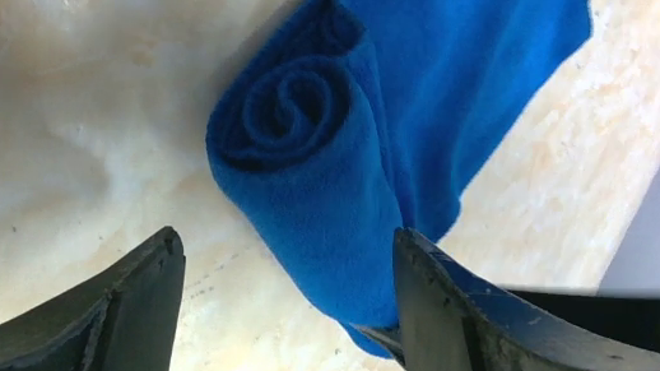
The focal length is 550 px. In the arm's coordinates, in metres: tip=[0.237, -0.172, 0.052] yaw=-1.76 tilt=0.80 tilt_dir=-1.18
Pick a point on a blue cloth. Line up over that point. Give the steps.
Blue cloth: at (399, 131)
Where the gripper would land: (248, 217)
Offset right in the picture ~ 0.081 m
Offset up in the picture ~ 0.001 m
Picture right, in the arm's axes = (cos(yaw), sin(yaw)) = (cos(-1.76), sin(-1.76)) = (-0.188, -0.982)
Picture up, in the arm's axes = (-sin(yaw), cos(yaw)) = (0.982, -0.188)
Move = offset right * picture right + offset up * picture up = 0.081 * (-0.188, -0.982) + 0.001 * (0.982, -0.188) = (-0.014, -0.080) m
Goal = tip + move = (0.237, -0.172) + (-0.014, -0.080) = (0.223, -0.252) m
Distance to move = sqrt((-0.014)**2 + (-0.080)**2) = 0.081 m
Lined up to begin with (within 0.02 m)? 0.081 >= 0.02, so no
